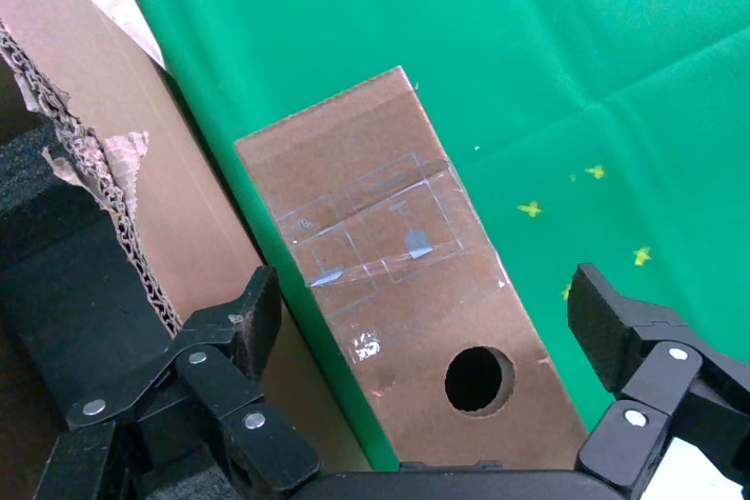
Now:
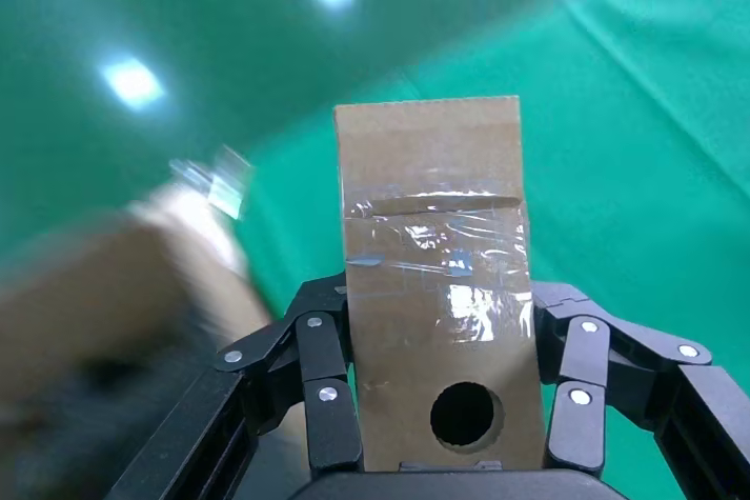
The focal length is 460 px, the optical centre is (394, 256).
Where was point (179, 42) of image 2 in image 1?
out of view
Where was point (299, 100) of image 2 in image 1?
out of view
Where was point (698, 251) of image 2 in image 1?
out of view
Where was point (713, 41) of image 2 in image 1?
out of view
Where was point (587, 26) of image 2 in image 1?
out of view
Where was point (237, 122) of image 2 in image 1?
out of view
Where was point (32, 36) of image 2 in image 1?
out of view
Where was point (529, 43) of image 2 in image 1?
out of view
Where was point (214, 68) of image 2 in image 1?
out of view
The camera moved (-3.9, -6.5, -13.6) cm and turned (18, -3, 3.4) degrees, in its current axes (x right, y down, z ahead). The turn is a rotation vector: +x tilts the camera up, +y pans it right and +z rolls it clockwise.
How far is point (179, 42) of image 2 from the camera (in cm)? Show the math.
In image 1: out of view, so can't triangulate
Depth ≈ 57.4 cm
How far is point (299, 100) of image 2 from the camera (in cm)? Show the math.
In image 1: out of view, so can't triangulate
Depth ≈ 56.6 cm
